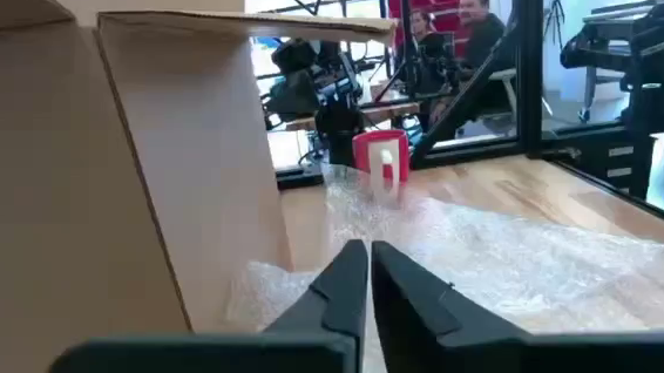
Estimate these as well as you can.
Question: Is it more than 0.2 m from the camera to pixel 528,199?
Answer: yes

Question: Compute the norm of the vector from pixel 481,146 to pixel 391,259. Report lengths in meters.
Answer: 0.735

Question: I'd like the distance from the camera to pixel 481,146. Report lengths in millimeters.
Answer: 758

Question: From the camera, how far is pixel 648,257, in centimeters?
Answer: 36.0

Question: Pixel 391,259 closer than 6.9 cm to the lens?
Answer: no

